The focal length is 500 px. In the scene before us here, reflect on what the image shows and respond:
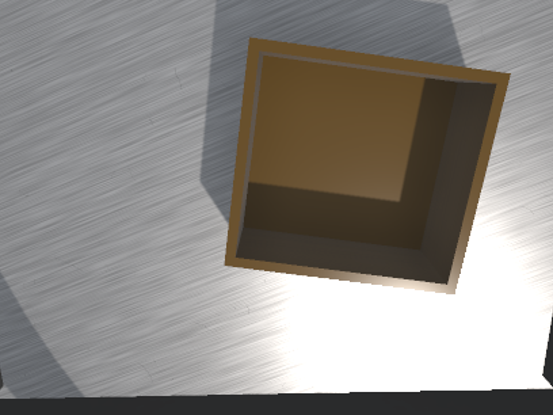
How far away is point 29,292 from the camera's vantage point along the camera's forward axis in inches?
17.02

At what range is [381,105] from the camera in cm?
38.6

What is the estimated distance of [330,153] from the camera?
1.300ft

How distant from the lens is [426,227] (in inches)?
16.08

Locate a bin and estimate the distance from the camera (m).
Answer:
(359, 166), 0.398 m

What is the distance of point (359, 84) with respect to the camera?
383 mm

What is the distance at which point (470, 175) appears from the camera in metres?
0.332

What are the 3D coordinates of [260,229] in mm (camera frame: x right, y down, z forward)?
(-13, 18, 412)

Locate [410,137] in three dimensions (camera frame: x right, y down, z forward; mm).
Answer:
(104, -54, 392)

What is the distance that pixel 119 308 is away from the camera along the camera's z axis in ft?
1.428

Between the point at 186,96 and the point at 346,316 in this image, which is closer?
the point at 186,96

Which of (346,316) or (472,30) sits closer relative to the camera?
(472,30)

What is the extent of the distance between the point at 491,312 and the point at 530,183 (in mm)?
115

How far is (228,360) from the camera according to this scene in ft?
1.467

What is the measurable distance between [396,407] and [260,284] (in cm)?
39.3

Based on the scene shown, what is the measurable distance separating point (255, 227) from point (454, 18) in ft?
0.718

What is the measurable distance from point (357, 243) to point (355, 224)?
0.62 inches
